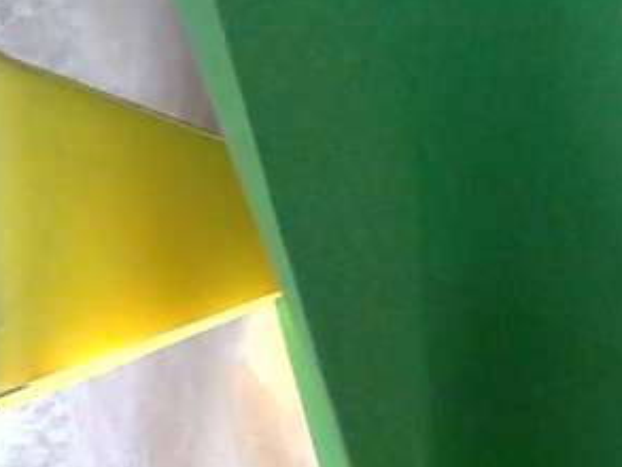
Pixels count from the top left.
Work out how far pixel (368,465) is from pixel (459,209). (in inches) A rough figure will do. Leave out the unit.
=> 1
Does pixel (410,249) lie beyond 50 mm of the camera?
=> Yep.
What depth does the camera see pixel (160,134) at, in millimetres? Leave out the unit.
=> 101
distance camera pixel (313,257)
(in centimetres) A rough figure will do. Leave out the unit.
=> 8
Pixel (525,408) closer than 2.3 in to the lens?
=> Nope.
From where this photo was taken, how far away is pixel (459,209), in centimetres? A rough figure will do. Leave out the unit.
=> 9
